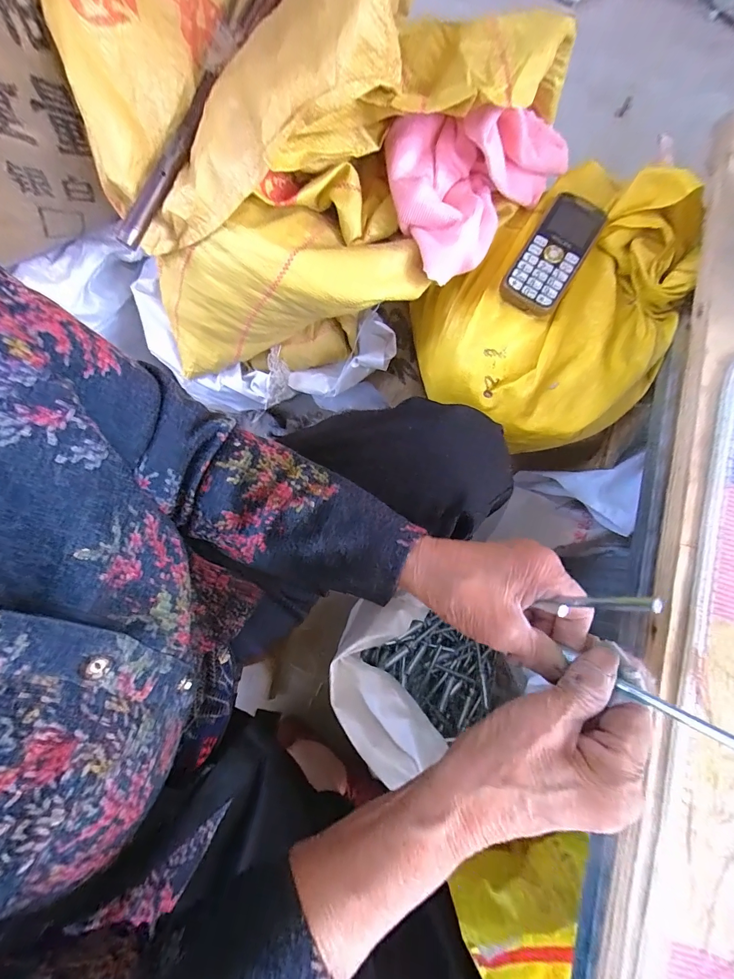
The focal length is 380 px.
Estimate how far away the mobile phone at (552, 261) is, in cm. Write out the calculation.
Opposite edges: (585, 200), (519, 309)
Real size across the line of sight ~ 12.8 cm
Size in pixels = sqrt((585 - 519)**2 + (309 - 200)**2) = 127 px
Depth = focal length * real size / size in pixels = 380 * 12.8 / 127 = 38.3 cm
